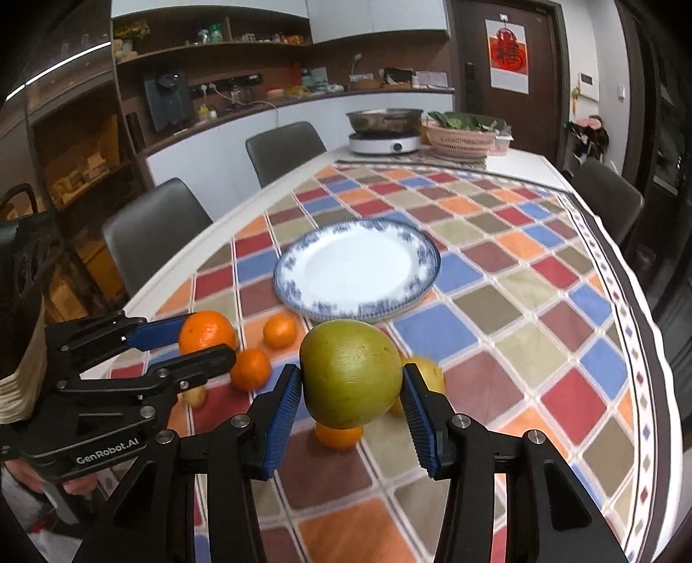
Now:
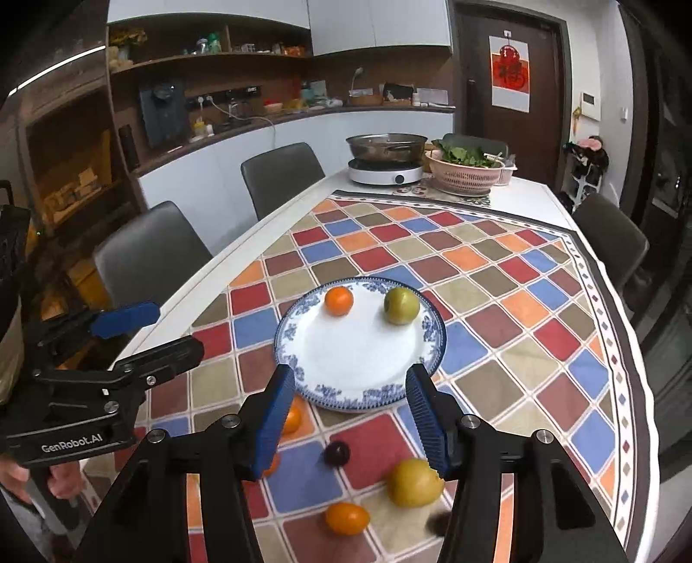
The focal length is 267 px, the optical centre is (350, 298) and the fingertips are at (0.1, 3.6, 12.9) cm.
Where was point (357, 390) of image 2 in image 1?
[352, 303]
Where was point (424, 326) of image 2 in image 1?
[418, 252]
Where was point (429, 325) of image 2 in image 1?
[423, 252]
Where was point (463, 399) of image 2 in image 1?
[461, 315]
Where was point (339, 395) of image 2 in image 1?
[334, 309]
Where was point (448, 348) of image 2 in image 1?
[443, 270]
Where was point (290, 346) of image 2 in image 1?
[289, 274]
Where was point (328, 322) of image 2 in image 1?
[326, 253]
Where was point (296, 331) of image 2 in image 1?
[296, 262]
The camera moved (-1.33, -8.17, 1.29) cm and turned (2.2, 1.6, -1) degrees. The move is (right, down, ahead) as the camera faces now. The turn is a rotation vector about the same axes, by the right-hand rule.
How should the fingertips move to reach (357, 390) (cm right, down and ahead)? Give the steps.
Same point in image 1: (352, 303)
Lens distortion: small
With the camera's turn undone = (352, 303) rotated by (-2.2, -1.6, 1) degrees = (344, 313)
Shift in y = 313 - 390 = -77 px
Pixels from centre = 313 - 298 = 15 px
Depth = (focal length · move down - pixels from centre · move ahead) / shift = (267 · (-8.17) - 15 · 1.29) / (-77) = (-2181.39 - 19.35) / (-77) = -2200.74 / (-77) = 28.6 cm
Right of the camera ≈ 0.8 cm
Down from the camera ≈ 10.3 cm
From the fingertips = (right, down, depth) - fingertips = (0.8, 10.3, 28.6) - (0.1, 3.6, 12.9) = (0.7, 6.7, 15.7) cm
Is that point where the fingertips would close? no
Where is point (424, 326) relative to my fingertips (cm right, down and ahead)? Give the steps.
Same point in image 1: (418, 252)
Lens distortion: small
With the camera's turn undone = (418, 252) rotated by (-2.2, -1.6, 1) degrees = (410, 264)
Shift in y = 264 - 326 = -62 px
Pixels from centre = 264 - 298 = -34 px
Depth = (focal length · move down - pixels from centre · move ahead) / shift = (267 · (-8.17) - (-34) · 1.29) / (-62) = (-2181.39 - (-43.86)) / (-62) = -2137.53 / (-62) = 34.5 cm
Right of the camera ≈ 9.8 cm
Down from the camera ≈ 3.7 cm
From the fingertips = (right, down, depth) - fingertips = (9.8, 3.7, 34.5) - (0.1, 3.6, 12.9) = (9.7, 0.1, 21.6) cm
Is that point where the fingertips would close? no
